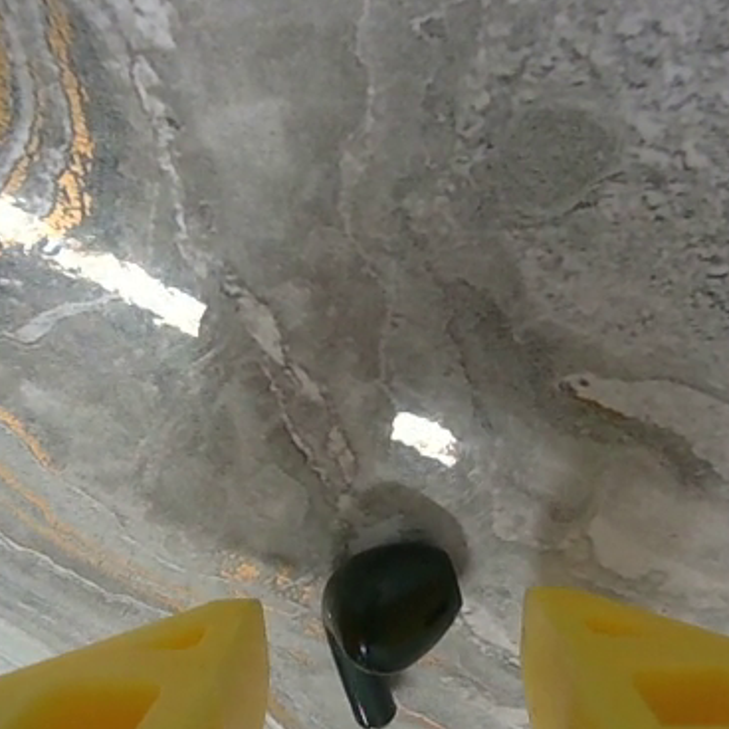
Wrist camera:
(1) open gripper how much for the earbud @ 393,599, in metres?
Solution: about 0.014 metres
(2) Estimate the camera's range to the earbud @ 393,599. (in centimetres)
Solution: about 9.0 centimetres
